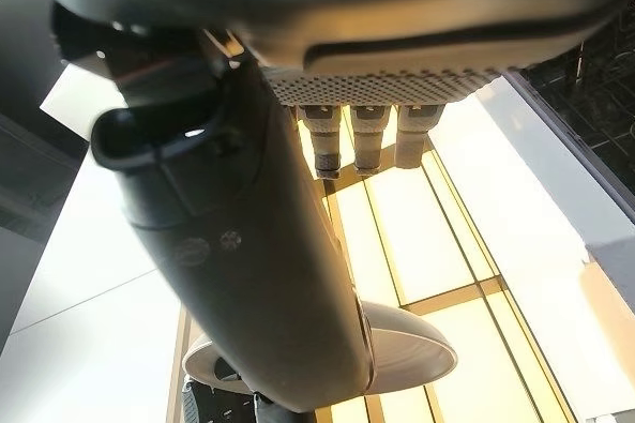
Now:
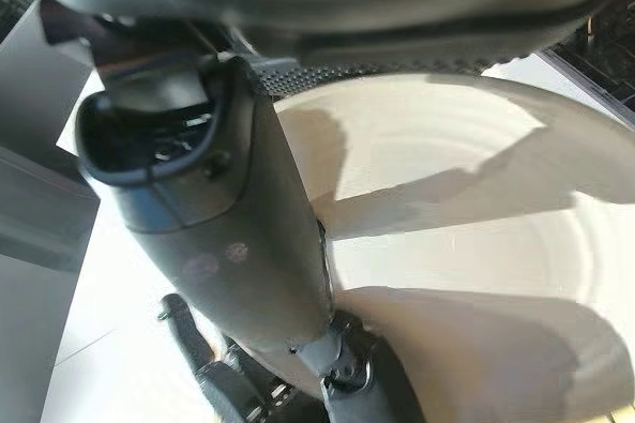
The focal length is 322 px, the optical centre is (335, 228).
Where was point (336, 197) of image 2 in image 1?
hidden
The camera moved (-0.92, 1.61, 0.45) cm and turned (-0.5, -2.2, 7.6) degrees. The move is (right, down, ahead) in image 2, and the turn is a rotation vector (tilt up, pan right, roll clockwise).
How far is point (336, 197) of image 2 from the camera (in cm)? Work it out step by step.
Same point in image 1: hidden, so can't triangulate
Depth by eye ≈ 14.4 cm
